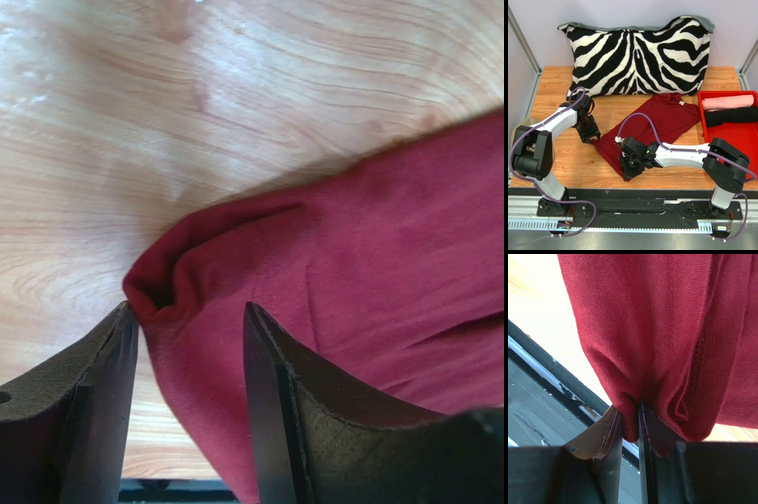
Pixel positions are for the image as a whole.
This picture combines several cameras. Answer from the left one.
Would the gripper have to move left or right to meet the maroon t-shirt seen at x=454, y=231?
Hmm, right.
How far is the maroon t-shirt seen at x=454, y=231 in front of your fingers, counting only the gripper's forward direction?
4.7 centimeters forward.
